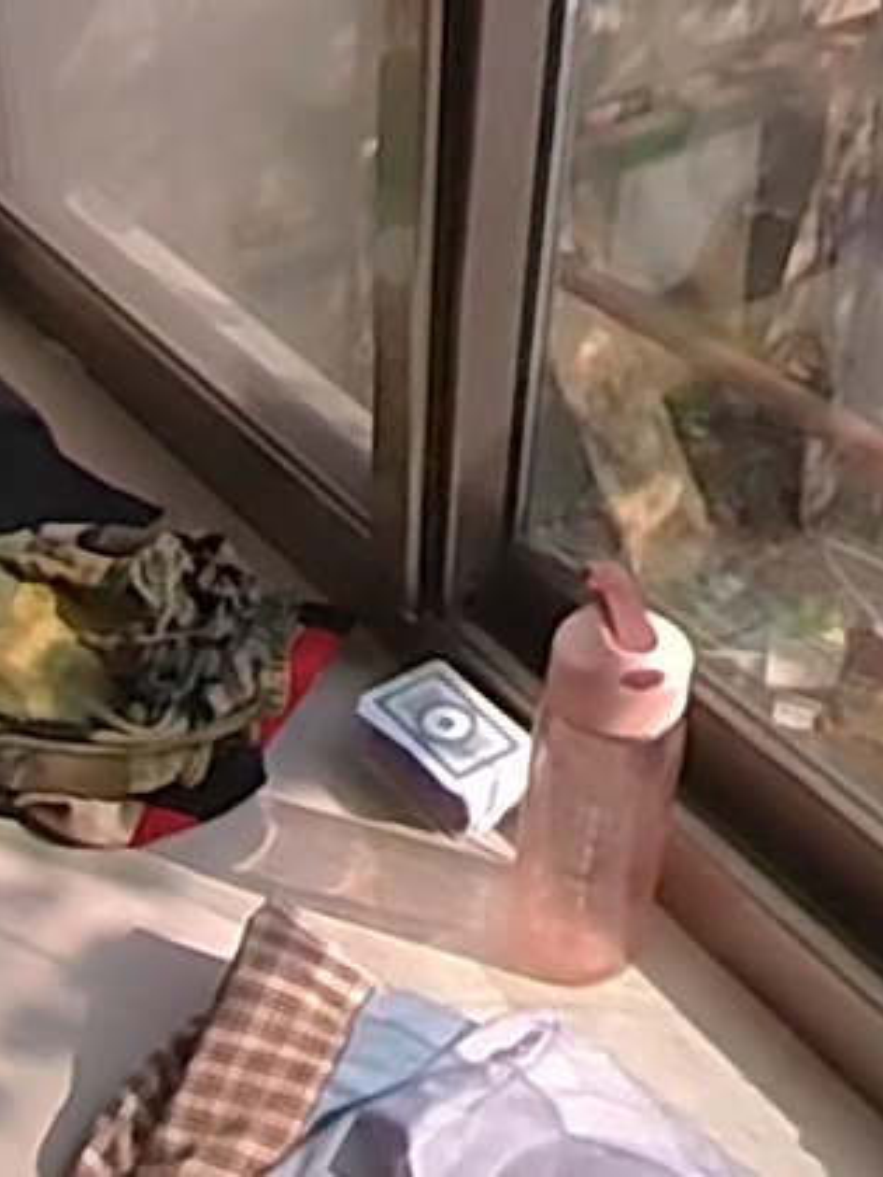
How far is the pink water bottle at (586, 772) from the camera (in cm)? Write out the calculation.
Endpoints: (625, 571), (549, 983)
Real span ≈ 19.2 cm
Span in the image = √((625 − 549)² + (983 − 571)²) = 419 px
Focal length ≈ 1760 px
Distance = focal length × real span ÷ span in the image = 1760 × 19.2 ÷ 419 = 80.6 cm
